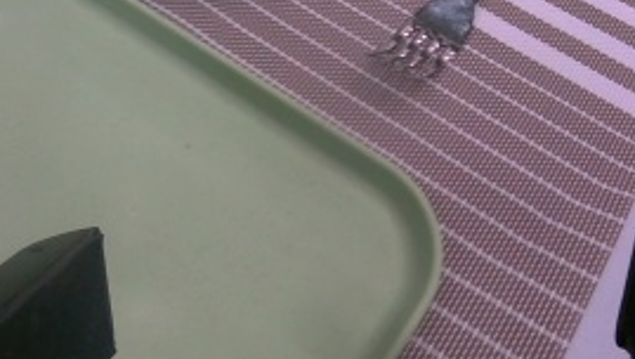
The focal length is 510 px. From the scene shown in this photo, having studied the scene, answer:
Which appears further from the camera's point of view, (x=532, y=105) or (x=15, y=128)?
(x=532, y=105)

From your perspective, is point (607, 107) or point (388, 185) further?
point (607, 107)

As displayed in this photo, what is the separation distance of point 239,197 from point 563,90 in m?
0.133

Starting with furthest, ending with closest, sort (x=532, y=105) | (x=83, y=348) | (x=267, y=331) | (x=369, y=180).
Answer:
1. (x=532, y=105)
2. (x=369, y=180)
3. (x=267, y=331)
4. (x=83, y=348)

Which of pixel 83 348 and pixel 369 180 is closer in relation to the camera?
pixel 83 348

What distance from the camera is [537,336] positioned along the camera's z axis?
6.18 inches

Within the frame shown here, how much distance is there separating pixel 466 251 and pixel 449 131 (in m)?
0.047

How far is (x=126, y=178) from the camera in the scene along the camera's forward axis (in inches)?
6.62

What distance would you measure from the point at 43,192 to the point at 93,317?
9.9 cm

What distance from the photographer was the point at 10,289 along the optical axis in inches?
2.62

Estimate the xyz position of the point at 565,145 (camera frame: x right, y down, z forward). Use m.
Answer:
(0.092, -0.013, 0.192)

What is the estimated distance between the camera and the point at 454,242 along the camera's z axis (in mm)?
170

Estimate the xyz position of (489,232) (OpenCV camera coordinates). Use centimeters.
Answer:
(5.8, 1.8, 17.3)

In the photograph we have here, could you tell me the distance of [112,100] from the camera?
0.594 feet

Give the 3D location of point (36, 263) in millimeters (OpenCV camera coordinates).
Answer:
(-41, 12, 74)

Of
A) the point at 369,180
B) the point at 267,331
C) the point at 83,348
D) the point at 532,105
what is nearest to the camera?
the point at 83,348

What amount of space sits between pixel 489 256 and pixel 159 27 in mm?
141

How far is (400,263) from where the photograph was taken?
0.527 ft

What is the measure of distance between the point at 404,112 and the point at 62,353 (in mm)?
147

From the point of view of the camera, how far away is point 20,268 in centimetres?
7.4

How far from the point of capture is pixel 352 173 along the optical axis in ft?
0.564

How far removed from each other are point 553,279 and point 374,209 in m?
0.063

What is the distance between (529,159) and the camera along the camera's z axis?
0.615 feet
